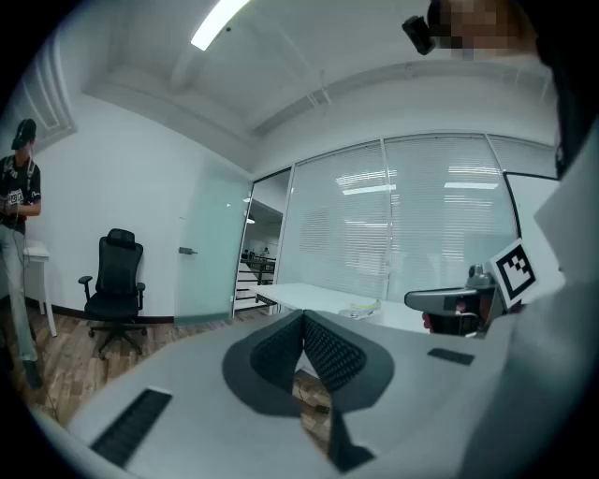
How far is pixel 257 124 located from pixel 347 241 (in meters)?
2.454

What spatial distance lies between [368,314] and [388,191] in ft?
3.194

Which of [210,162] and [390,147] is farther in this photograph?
[210,162]

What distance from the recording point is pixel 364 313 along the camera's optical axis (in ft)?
1.759

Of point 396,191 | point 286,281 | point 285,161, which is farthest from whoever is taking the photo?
point 285,161

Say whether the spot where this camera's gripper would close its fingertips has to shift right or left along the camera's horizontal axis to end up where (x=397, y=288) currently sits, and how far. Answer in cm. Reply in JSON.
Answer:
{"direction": "right", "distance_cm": 67.9}

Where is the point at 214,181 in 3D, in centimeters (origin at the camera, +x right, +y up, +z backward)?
(-118.4, 81.4, -170.4)

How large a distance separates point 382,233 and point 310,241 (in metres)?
0.657

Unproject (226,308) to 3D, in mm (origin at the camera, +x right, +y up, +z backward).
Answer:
(-1112, -1035, -1856)

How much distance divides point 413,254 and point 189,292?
7.721 feet

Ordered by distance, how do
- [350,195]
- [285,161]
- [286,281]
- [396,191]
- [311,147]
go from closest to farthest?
1. [396,191]
2. [350,195]
3. [286,281]
4. [311,147]
5. [285,161]

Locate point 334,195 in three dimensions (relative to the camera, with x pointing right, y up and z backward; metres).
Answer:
(0.335, 0.425, -1.320)

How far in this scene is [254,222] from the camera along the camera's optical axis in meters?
3.448

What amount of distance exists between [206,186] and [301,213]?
1.343 meters

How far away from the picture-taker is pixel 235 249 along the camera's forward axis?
2.015m

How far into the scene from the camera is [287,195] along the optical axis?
5.512 feet

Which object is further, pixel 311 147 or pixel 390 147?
pixel 311 147

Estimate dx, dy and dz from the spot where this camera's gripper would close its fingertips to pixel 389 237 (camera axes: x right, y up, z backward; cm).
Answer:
(66.6, 7.1, -84.8)

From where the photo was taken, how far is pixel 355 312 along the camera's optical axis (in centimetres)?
56.0

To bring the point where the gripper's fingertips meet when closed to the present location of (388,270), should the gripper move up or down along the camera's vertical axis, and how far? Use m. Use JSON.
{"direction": "down", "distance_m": 0.175}

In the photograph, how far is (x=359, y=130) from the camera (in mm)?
1256

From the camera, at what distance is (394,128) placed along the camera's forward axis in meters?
1.034

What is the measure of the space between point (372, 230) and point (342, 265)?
14.90 inches

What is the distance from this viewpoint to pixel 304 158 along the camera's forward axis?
1.604 metres

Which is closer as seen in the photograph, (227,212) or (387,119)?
(387,119)

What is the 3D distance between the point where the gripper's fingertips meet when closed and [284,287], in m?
0.944

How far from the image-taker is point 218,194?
176.9cm
